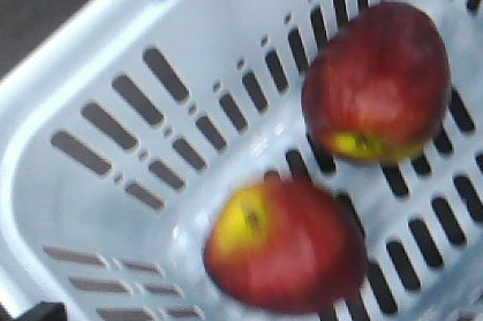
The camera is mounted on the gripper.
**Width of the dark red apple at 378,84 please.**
0.072 m.

